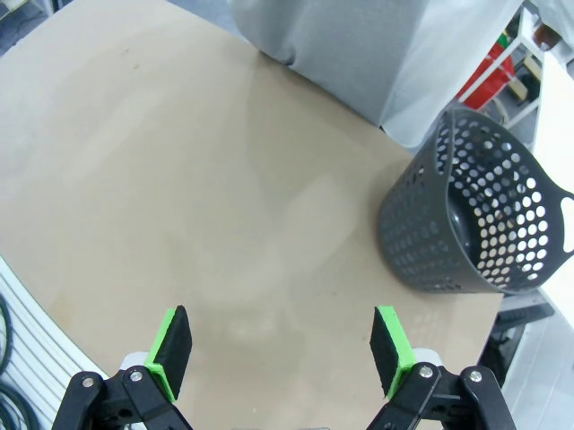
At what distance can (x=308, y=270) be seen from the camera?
1.527ft

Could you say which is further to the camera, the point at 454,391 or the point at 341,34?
the point at 341,34

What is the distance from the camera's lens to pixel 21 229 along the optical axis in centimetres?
39.2

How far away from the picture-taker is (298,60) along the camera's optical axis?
0.524 m

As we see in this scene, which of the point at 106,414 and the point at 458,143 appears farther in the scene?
the point at 458,143

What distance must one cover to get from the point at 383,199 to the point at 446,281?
7.53 inches

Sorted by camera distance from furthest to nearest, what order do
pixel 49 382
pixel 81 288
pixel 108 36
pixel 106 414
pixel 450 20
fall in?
pixel 108 36 → pixel 49 382 → pixel 81 288 → pixel 450 20 → pixel 106 414

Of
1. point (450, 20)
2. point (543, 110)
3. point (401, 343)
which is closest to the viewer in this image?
point (401, 343)

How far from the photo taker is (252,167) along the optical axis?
1.626 feet

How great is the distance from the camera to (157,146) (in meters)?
0.476

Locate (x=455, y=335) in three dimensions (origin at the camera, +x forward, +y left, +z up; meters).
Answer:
(0.481, -0.285, -0.188)

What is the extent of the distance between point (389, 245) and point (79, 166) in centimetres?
49.5

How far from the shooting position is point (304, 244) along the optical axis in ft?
1.560

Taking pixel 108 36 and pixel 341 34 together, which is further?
pixel 108 36

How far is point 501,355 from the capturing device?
1.296 metres

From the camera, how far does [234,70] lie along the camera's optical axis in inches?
21.55

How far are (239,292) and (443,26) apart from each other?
0.449 metres

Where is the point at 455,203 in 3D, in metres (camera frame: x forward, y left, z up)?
(0.540, -0.306, 0.038)

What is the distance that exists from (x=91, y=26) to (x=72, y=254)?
0.512 m

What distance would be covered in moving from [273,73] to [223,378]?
1.701ft

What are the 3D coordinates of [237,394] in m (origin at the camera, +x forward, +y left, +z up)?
(0.396, 0.068, -0.230)

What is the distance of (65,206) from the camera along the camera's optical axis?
0.419 metres

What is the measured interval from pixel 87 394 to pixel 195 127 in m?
0.480
